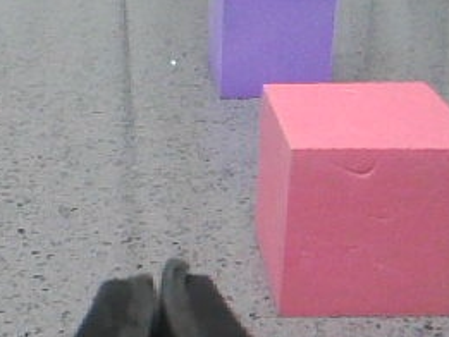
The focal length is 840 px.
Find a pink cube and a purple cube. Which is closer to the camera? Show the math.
Pink cube: pixel (372, 167), depth: about 25.2 cm
Purple cube: pixel (274, 16), depth: about 44.6 cm
Comparison: 25.2 < 44.6
Closer: pink cube
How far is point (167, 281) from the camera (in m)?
0.130
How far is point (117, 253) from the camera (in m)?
0.311
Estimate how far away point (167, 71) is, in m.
0.507
